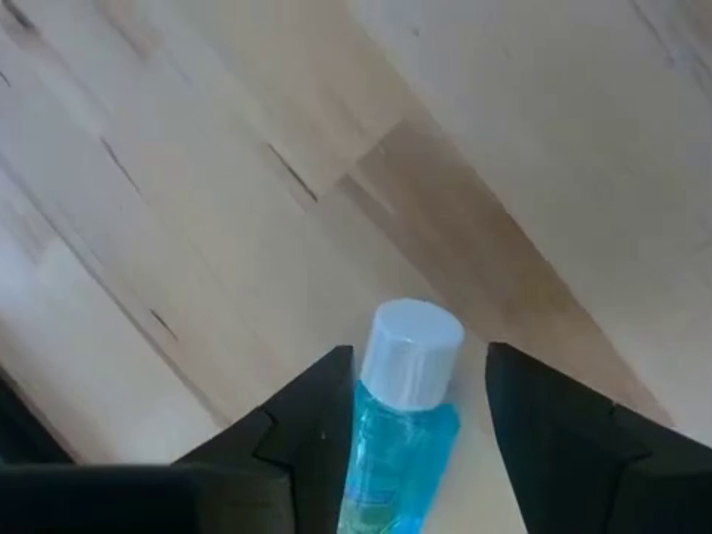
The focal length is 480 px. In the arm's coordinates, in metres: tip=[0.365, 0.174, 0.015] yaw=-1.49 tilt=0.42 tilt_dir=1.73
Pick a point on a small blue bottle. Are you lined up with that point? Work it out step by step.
Small blue bottle: at (396, 432)
Going straight down, the gripper lands at: (437, 337)
Error right in the image ≈ -0.008 m
Error up in the image ≈ -0.027 m
Image right, in the arm's axes = (cos(yaw), sin(yaw)) = (cos(-1.49), sin(-1.49)) = (0.081, -0.997)
Image up, in the arm's axes = (-sin(yaw), cos(yaw)) = (0.997, 0.081)
Move = error right × image right + error up × image up = -0.008 × (0.081, -0.997) + (-0.027) × (0.997, 0.081) = (-0.028, 0.006) m
New position = tip + move = (0.365, 0.174) + (-0.028, 0.006) = (0.337, 0.180) m
Distance to move = √((-0.028)² + 0.006²) = 0.029 m
Lined up (within 0.02 m)? 0.029 ≥ 0.02, so no
